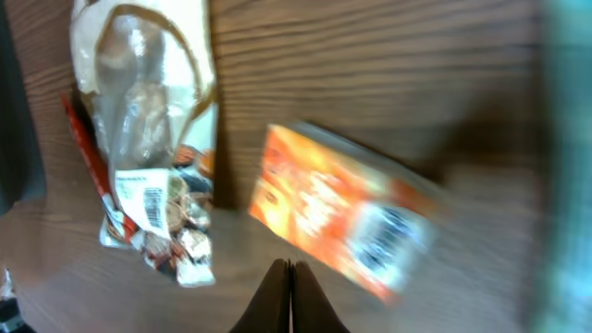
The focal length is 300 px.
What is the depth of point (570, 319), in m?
0.10
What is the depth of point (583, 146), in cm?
8.3
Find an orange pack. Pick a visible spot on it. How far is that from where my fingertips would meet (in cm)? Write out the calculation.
Where the fingertips would meet: pixel (292, 275), depth ≈ 9.5 cm
Orange pack: pixel (342, 202), depth ≈ 12.1 cm
Ahead = object depth − fingertip depth = 12.1 − 9.5 = 2.6 cm
Right of the fingertips ≈ 2.0 cm
Down from the fingertips ≈ -2.0 cm
Straight-line distance = √(ahead² + right² + down²) = √(2.6² + 2.0² + (-2.0)²) = 3.8 cm
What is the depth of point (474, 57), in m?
0.11
